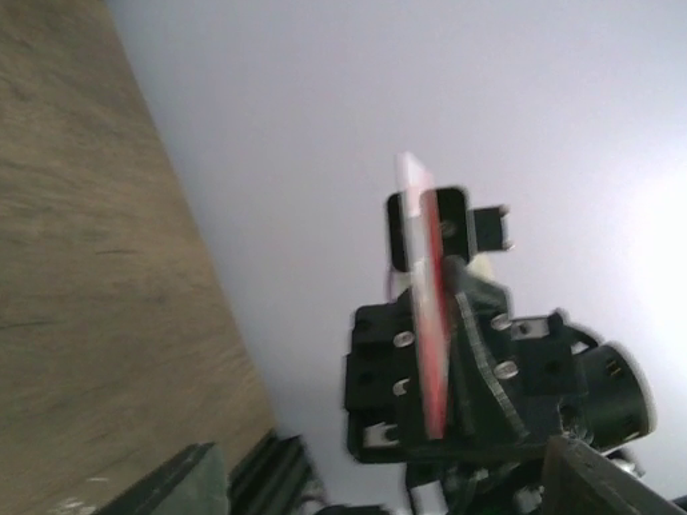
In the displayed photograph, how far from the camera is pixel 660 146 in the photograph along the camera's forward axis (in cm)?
68.4

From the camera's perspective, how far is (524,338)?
9.04 inches

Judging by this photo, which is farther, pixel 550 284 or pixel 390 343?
pixel 550 284

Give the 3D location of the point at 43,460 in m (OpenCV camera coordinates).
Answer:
(-0.193, 0.132, 0.343)

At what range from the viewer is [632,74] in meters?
0.69

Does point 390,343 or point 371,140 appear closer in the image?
point 390,343

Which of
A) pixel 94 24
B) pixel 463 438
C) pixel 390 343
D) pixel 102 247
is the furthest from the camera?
pixel 94 24

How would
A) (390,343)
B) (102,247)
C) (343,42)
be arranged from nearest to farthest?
1. (390,343)
2. (102,247)
3. (343,42)

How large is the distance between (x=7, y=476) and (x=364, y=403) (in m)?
0.24

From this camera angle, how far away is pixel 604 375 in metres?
0.27

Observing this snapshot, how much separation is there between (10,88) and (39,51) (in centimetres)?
9.0

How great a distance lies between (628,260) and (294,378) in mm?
499

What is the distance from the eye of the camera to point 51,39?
1.880ft

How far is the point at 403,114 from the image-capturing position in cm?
73.8

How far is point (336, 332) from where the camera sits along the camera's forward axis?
75.1 centimetres

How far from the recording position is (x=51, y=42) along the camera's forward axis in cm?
57.0

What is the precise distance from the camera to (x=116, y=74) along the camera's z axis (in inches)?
27.05

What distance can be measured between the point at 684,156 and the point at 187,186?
2.291 ft

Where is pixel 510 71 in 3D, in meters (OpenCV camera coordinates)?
(0.230, -0.256, 0.715)

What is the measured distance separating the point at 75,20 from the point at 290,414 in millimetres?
569

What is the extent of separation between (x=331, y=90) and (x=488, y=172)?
0.824 ft

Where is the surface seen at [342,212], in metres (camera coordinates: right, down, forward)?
(-0.001, -0.063, 0.750)
